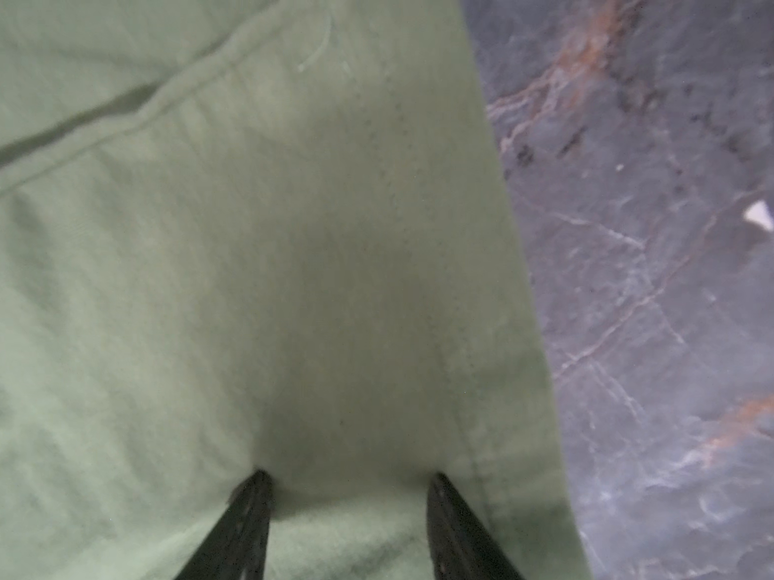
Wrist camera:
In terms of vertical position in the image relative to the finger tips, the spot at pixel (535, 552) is further down.
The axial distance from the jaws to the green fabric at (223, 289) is 1.2cm.
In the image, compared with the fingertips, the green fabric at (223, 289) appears higher.
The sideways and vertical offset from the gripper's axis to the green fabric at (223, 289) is 3.0cm left and 5.3cm up.
